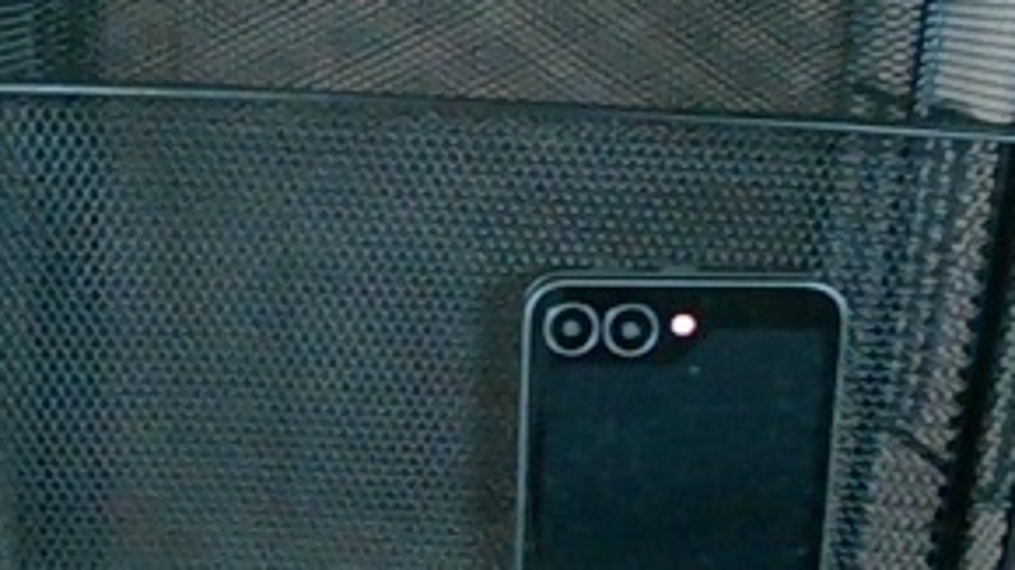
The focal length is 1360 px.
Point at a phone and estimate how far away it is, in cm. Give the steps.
Position in the image: (680, 396)
Opposite edges: (523, 443), (831, 450)
Span in pixels = sqrt((831 - 523)^2 + (450 - 443)^2) = 308 px
Physical span ≈ 7.0 cm
Depth = focal length * physical span / span in pixels = 1360 * 7.0 / 308 = 30.9 cm
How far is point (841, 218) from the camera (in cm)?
31.7
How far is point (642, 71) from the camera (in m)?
0.42
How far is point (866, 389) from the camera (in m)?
0.34
